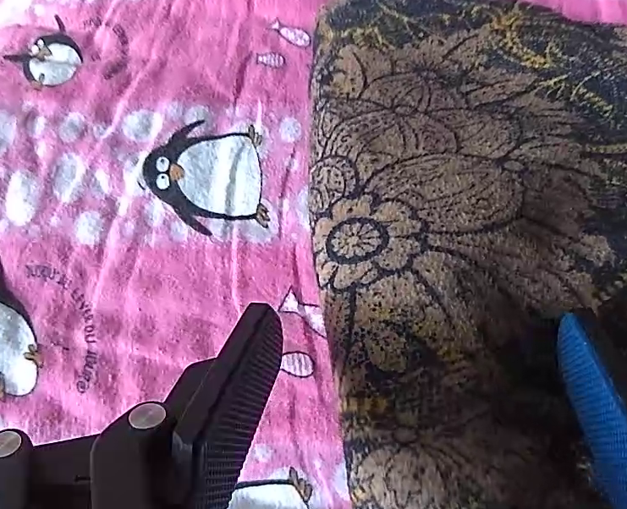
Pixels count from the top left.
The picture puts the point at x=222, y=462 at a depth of eighty-six millimetres.
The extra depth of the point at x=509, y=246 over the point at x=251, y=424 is twenty-nine millimetres.
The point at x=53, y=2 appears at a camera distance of two hundred forty-four millimetres.
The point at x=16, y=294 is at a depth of one hundred eighty-five millimetres.
